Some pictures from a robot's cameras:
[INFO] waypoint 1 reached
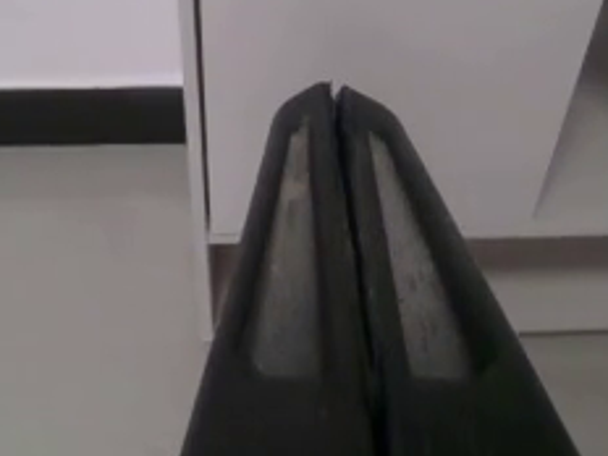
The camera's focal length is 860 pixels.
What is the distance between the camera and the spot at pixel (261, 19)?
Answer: About 51.9 cm
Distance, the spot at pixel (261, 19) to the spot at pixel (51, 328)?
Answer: About 39.8 cm
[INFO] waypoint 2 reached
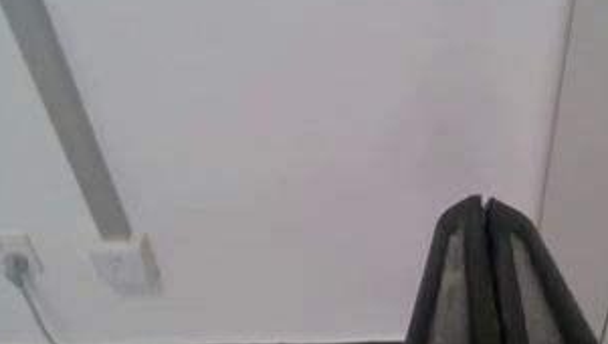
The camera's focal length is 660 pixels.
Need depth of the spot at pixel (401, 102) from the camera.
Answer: About 82.9 cm
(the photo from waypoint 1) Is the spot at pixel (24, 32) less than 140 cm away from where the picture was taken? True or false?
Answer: True
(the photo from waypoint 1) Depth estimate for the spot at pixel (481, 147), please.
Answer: About 62.3 cm
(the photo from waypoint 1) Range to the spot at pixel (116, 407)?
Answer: About 73.9 cm
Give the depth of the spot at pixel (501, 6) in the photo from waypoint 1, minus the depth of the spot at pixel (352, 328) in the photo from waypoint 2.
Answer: -53.9 cm
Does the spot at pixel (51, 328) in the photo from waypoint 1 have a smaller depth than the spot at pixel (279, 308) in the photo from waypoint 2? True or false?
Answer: True
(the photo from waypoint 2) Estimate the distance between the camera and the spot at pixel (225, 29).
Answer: About 79.9 cm
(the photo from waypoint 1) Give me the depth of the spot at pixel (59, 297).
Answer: About 79.9 cm
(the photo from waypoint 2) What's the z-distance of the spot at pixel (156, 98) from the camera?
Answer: About 85.8 cm
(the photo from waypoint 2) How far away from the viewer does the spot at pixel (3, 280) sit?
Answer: About 105.7 cm
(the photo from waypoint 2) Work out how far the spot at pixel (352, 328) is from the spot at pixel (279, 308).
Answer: About 12.4 cm
